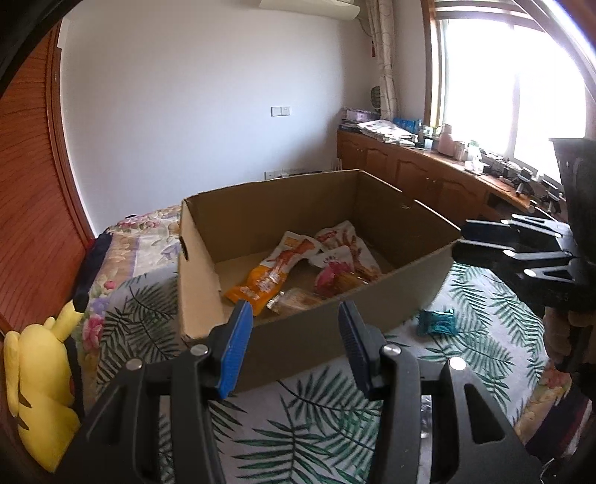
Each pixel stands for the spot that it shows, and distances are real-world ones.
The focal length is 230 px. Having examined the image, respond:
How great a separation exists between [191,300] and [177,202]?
1.970m

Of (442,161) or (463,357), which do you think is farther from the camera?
(442,161)

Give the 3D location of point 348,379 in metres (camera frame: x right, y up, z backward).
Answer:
(0.056, -0.142, -0.213)

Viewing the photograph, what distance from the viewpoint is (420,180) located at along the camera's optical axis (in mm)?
1346

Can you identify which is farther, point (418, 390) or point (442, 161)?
point (442, 161)

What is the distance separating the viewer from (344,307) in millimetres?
101

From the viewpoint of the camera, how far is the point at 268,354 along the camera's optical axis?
0.165m

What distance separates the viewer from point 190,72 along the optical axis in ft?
4.067

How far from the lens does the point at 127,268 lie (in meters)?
0.661

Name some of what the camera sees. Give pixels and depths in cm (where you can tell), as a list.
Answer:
- pink-and-orange pack [333, 277]: 30.1 cm
- teal packet [436, 321]: 24.7 cm
- leaf-print bedspread [298, 427]: 17.1 cm
- yellow plush toy [40, 375]
- brown cardboard box [406, 219]: 31.0 cm
- orange pack [264, 277]: 31.7 cm

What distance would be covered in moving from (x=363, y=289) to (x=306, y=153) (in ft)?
6.953

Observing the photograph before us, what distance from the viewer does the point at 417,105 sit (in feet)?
4.792

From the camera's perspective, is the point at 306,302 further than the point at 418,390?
Yes

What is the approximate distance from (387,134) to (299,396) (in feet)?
5.876

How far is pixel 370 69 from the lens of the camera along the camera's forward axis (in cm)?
171.8

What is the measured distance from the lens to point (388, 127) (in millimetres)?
1576

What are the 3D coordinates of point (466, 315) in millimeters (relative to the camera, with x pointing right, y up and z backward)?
(257, -103, -264)

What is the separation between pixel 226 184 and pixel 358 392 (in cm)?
199.8
